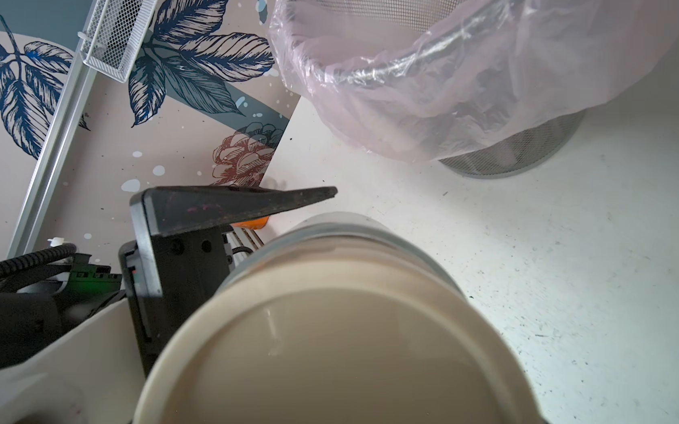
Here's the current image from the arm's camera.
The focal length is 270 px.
The camera sees the spot at pixel <469, 230> at a depth of 36.5 cm.
Measured from the camera, the spot at pixel <410, 139> is 21.7 cm away.
Along the camera's viewing axis, the spot at pixel <501, 46> is 13.0 cm out.
